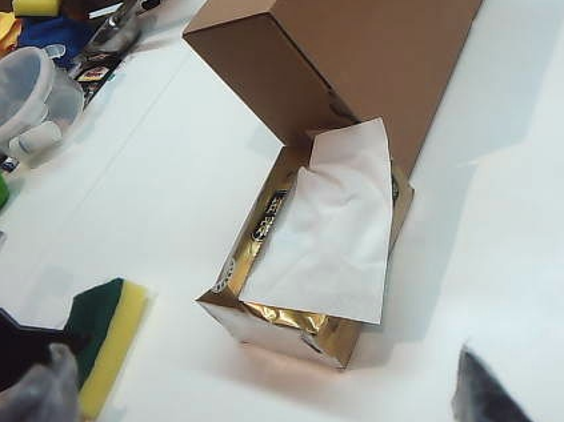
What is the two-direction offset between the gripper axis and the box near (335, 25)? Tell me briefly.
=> The gripper should go 0.8 centimeters right and 6.9 centimeters down.
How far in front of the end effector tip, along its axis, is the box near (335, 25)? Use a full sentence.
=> In the gripper's forward direction, the gap from the tips to the box near (335, 25) measures 30.4 centimeters.
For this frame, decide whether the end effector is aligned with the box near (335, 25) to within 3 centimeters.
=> nope
